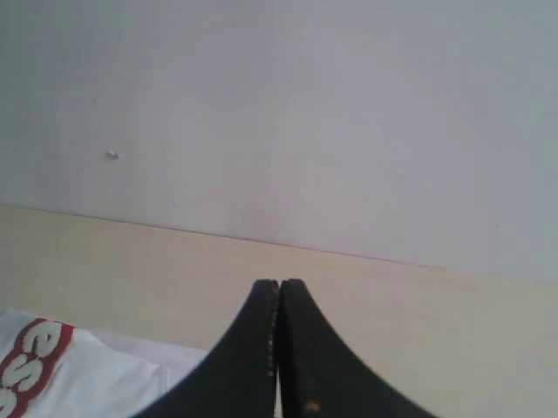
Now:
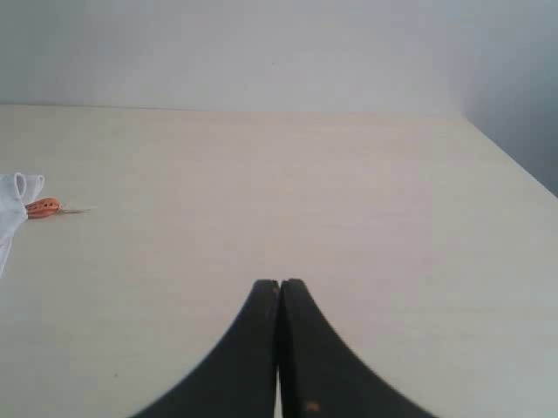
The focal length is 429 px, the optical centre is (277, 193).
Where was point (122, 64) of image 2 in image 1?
[335, 217]
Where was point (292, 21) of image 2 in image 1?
[540, 194]
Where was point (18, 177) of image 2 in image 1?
hidden
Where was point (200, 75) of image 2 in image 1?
[414, 233]
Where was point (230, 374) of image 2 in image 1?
on the gripper
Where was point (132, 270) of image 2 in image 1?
out of view
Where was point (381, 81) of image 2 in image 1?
out of view
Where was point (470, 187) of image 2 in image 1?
out of view
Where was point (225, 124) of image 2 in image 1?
[438, 291]
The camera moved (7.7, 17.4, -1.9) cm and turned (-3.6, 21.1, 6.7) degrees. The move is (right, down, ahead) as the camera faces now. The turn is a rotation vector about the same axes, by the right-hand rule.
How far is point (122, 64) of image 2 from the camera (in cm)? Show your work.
Match in image 1: (335, 217)
Lens distortion: small
Without the rotation = (335, 217) rotated by (3.6, -21.1, -6.7) degrees = (176, 192)
Parallax in y = 192 - 64 = 128 px
Pixels from centre = 192 - 193 = -1 px
Depth = (focal length * move down - pixels from centre * move ahead) / parallax = (429 * 17.4 - (-1) * (-1.9)) / 128 = (7464.6 - 1.9) / 128 = 7462.7 / 128 = 58.3 cm
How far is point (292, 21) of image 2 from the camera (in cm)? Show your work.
Match in image 1: (540, 194)
Lens distortion: small
Without the rotation = (540, 194) rotated by (3.6, -21.1, -6.7) degrees = (354, 150)
Parallax in y = 150 - 21 = 129 px
Pixels from centre = 150 - 193 = -43 px
Depth = (focal length * move down - pixels from centre * move ahead) / parallax = (429 * 17.4 - (-43) * (-1.9)) / 129 = (7464.6 - 81.7) / 129 = 7382.9 / 129 = 57.2 cm
